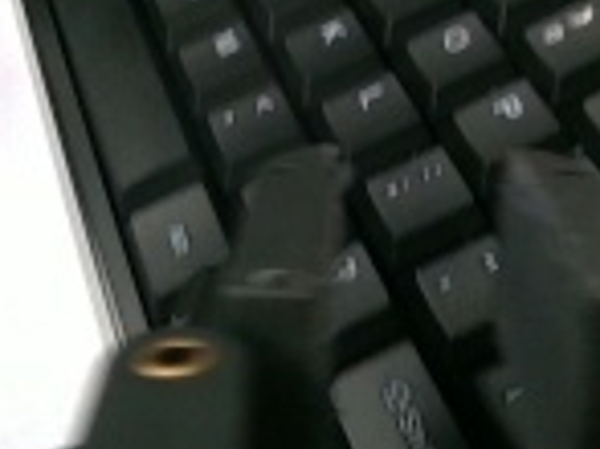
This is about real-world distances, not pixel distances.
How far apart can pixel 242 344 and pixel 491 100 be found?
0.091 m

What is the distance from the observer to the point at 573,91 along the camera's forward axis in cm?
15.0

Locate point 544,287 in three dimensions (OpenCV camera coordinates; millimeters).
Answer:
(22, 6, 79)

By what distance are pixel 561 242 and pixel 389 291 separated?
0.067 meters

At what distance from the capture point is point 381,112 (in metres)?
0.154

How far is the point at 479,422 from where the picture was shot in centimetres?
12.6

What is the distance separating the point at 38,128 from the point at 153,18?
0.037m

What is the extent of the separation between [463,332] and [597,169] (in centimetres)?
3.7

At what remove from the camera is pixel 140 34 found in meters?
0.182

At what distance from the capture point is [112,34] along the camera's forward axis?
0.604 ft

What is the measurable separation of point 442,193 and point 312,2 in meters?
0.053

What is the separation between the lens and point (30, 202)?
0.188 m

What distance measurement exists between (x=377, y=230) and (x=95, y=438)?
88 mm

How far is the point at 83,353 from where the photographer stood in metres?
0.166

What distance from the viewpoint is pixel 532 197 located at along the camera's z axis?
8.6 cm

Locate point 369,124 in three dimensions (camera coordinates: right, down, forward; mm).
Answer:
(12, -18, 154)

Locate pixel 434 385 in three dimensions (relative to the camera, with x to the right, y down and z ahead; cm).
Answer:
(1.9, 2.3, 12.9)

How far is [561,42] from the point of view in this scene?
152 millimetres
